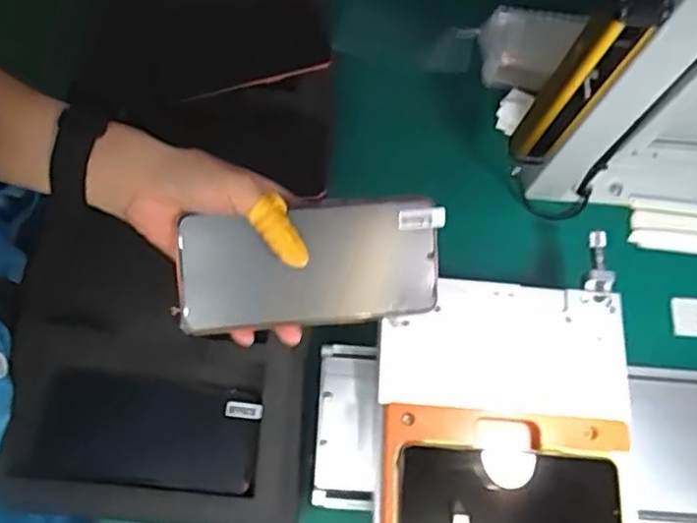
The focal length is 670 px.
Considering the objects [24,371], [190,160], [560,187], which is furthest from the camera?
[560,187]

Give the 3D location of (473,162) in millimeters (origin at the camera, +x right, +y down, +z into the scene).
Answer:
(134, -106, 729)

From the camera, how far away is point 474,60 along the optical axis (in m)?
0.740

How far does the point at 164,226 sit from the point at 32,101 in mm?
107

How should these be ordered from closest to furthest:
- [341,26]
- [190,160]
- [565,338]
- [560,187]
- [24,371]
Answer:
[190,160], [24,371], [565,338], [560,187], [341,26]

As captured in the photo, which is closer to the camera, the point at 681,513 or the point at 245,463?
the point at 245,463

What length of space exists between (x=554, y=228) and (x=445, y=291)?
0.223 m

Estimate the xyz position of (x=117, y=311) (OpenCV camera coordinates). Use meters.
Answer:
(-0.180, 0.039, 0.511)

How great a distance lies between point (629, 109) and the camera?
55.2 cm

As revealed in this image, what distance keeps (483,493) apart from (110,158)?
580 millimetres

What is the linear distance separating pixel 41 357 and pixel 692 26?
51.9cm

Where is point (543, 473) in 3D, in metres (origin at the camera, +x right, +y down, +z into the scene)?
(0.211, 0.231, 0.744)

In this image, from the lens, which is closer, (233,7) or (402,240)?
(402,240)

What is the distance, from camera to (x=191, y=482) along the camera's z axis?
49.6cm

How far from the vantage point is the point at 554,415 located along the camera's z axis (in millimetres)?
518

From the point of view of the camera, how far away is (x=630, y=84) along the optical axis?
20.75 inches

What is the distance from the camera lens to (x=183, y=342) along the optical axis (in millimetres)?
517

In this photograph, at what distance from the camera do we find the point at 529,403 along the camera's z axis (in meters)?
0.521

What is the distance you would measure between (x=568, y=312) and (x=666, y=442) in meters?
0.130

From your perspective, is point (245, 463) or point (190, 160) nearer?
point (190, 160)

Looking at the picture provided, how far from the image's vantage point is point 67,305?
0.504 metres

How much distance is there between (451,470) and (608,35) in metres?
0.531

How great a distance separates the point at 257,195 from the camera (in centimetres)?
38.3
